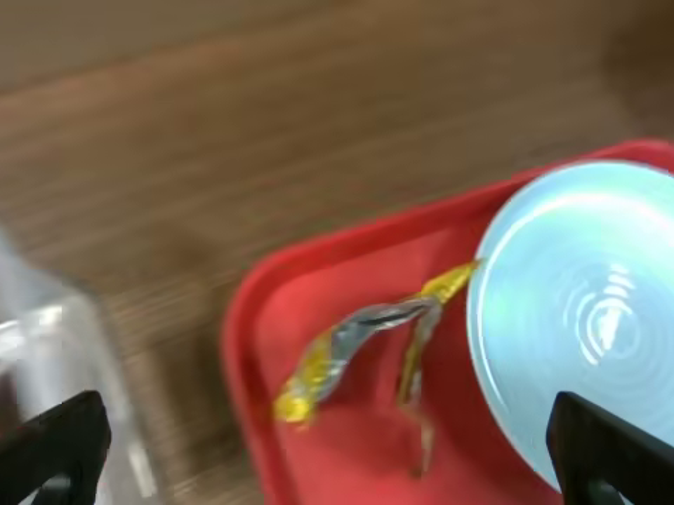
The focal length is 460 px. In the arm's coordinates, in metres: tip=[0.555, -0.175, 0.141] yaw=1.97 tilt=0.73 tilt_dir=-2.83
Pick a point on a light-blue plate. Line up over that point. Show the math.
Light-blue plate: at (622, 310)
Going straight down, the gripper lands at: (311, 396)
Offset right in the picture ~ 0.175 m
Offset up in the picture ~ 0.046 m
Picture right, in the arm's axes = (cos(yaw), sin(yaw)) = (cos(1.97), sin(1.97)) = (-0.389, 0.921)
Picture up, in the arm's axes = (-sin(yaw), cos(yaw)) = (-0.921, -0.389)
Move = offset right * picture right + offset up * picture up = 0.175 * (-0.389, 0.921) + 0.046 * (-0.921, -0.389) = (-0.110, 0.143) m
New position = tip + move = (0.555, -0.175) + (-0.110, 0.143) = (0.445, -0.032) m
Length of the move = sqrt((-0.110)**2 + 0.143**2) = 0.180 m
Already lined up (within 0.02 m)? 0.180 >= 0.02, so no
